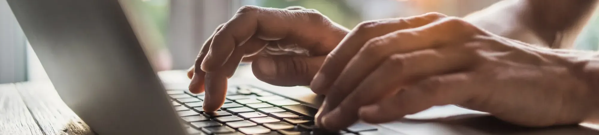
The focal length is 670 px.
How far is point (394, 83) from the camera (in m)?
0.315
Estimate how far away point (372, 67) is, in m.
0.321
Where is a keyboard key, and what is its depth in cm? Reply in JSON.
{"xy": [302, 109], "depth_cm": 35.8}
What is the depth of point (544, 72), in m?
0.329
